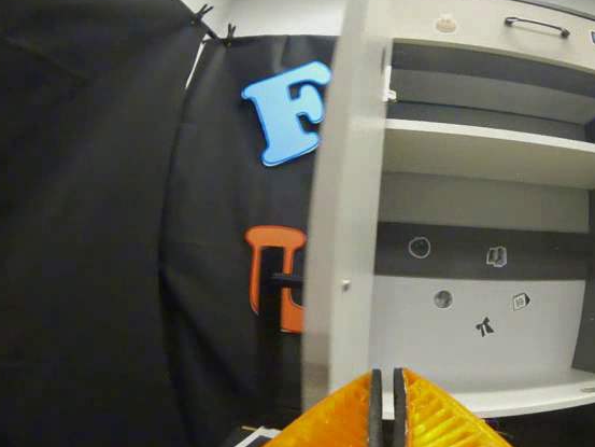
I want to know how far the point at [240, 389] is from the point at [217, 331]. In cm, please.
about 19.4 centimeters

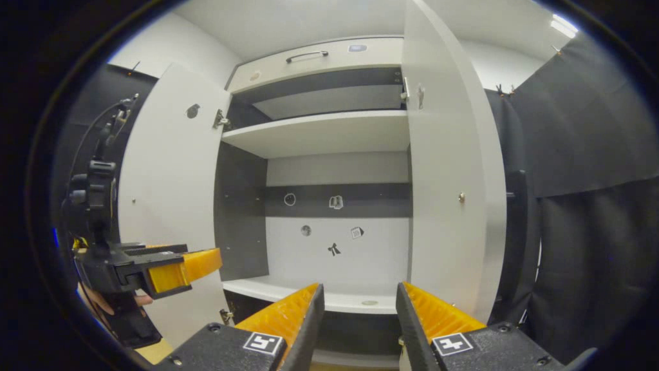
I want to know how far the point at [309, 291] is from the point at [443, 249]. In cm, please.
about 12.1 centimeters

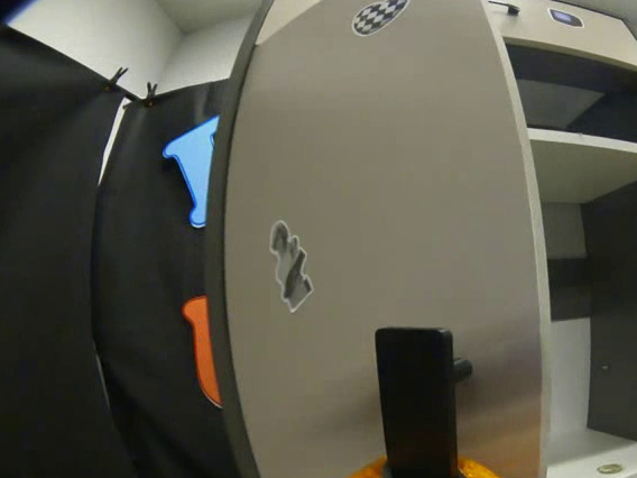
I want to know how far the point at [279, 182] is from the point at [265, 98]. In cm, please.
about 10.8 centimeters

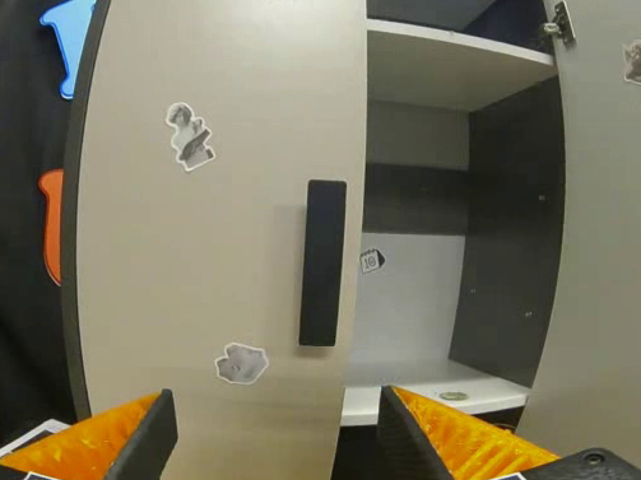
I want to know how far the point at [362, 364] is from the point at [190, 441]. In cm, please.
about 38.0 centimeters

